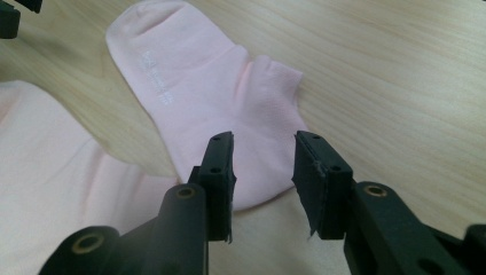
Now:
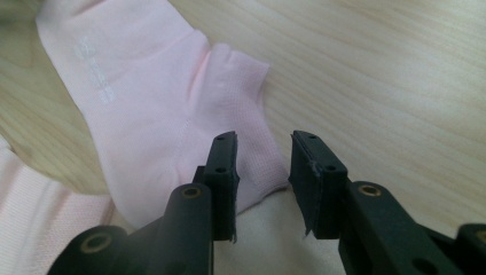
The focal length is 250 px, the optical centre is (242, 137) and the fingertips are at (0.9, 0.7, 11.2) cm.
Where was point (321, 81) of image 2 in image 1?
[346, 87]
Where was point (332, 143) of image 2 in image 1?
[358, 138]
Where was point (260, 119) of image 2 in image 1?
[298, 117]
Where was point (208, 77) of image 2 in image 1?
[251, 83]
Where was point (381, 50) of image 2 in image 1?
[398, 60]
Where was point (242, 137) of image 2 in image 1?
[282, 132]
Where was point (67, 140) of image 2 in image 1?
[137, 134]
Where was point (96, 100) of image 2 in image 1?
[159, 102]
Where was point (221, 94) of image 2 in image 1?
[264, 96]
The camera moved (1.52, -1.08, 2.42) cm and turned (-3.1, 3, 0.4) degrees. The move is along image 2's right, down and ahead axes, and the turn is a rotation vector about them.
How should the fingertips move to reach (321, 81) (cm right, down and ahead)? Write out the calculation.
Same point in image 1: (346, 87)
Lens distortion: small
With the camera's turn undone = (346, 87) rotated by (3.1, -3, -0.4) degrees = (332, 73)
Parallax in x = 332 - 321 = 11 px
Pixels from centre = 332 - 242 = 90 px
Depth = (focal length · move right - pixels from centre · move ahead) / parallax = (250 · 1.52 - 90 · 2.42) / 11 = (380 - 217.8) / 11 = 162.2 / 11 = 14.7 cm
Right of the camera = (x - centre x) · depth / focal length = (321 - 242) · 14.7 / 250 = 4.6 cm
Down from the camera = (y - centre y) · depth / focal length = (81 - 137) · 14.7 / 250 = -3.3 cm
Offset = (right, down, depth) - fingertips = (4.6, -3.3, 14.7) - (0.9, 0.7, 11.2) = (3.7, -4.0, 3.5) cm
Is that point where the fingertips would close? no
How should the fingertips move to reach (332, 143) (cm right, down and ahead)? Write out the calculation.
Same point in image 1: (358, 138)
Lens distortion: small
With the camera's turn undone = (358, 138) rotated by (3.1, -3, -0.4) degrees = (343, 124)
Parallax in y = 124 - 143 = -19 px
Pixels from centre = 124 - 137 = -13 px
Depth = (focal length · move down - pixels from centre · move ahead) / parallax = (250 · (-1.08) - (-13) · 2.42) / (-19) = (-270 - (-31.46)) / (-19) = -238.54 / (-19) = 12.6 cm
Right of the camera = (x - centre x) · depth / focal length = (332 - 242) · 12.6 / 250 = 4.5 cm
Down from the camera = (y - centre y) · depth / focal length = (143 - 137) · 12.6 / 250 = 0.3 cm
Offset = (right, down, depth) - fingertips = (4.5, 0.3, 12.6) - (0.9, 0.7, 11.2) = (3.6, -0.4, 1.4) cm
Is that point where the fingertips would close? maybe
